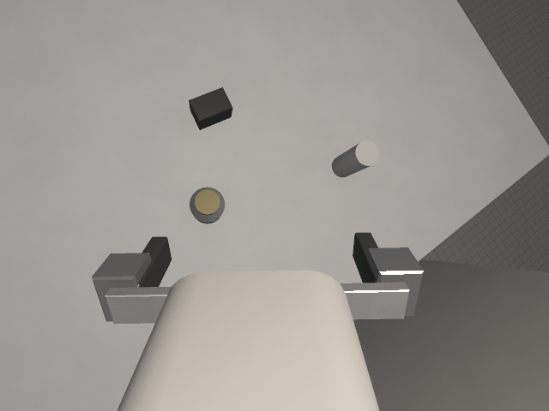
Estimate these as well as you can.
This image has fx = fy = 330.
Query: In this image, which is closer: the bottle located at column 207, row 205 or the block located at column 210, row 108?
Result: bottle
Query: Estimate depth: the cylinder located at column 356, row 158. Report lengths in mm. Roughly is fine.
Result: 446
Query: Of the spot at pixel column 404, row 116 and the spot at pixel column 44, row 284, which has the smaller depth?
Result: spot at pixel column 44, row 284
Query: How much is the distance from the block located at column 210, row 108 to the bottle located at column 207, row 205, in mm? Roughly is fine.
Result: 151
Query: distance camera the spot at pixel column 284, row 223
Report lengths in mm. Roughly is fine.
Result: 505
